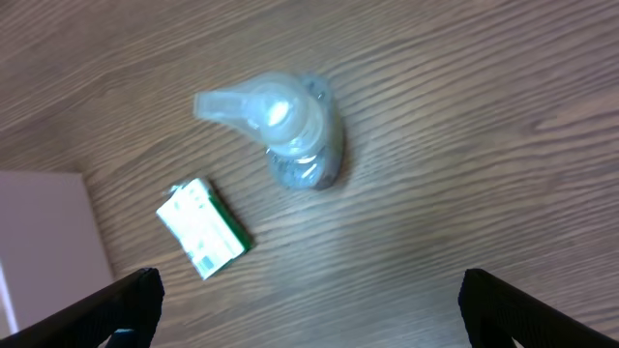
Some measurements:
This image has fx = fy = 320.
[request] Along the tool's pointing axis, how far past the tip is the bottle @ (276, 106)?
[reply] The bottle @ (276, 106) is 3.2 inches ahead.
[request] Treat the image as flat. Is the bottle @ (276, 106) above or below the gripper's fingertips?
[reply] The bottle @ (276, 106) appears above the gripper's fingertips in the image.
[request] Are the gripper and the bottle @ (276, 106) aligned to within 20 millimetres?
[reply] No
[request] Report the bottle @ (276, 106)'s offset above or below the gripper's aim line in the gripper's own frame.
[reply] You'd move 1.5 inches up.
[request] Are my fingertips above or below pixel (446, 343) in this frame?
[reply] In the frame, the fingertips are above pixel (446, 343).
